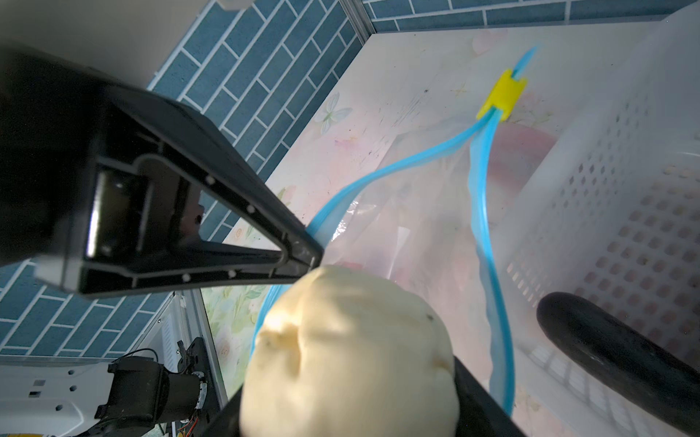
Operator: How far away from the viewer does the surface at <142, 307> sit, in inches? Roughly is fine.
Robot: 24
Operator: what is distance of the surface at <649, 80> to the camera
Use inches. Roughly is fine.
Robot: 7
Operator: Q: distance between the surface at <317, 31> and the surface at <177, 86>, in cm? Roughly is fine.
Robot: 33
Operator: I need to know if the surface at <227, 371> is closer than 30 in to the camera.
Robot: Yes.
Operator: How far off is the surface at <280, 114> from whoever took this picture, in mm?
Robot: 611
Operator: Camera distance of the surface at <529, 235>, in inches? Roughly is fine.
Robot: 7
